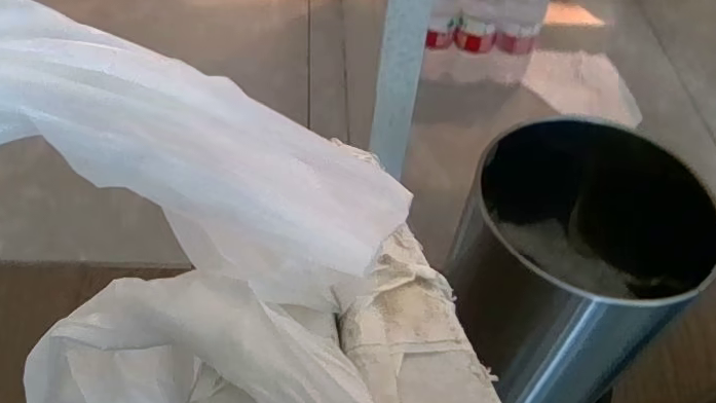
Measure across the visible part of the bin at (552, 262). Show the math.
Real size ≈ 18.4 cm
Endpoints: (468, 196), (650, 339)
Apparent size = √((650 - 468)² + (339 - 196)²) = 231 px
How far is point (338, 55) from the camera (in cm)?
114.9
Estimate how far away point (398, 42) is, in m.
0.605
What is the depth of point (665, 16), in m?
1.221
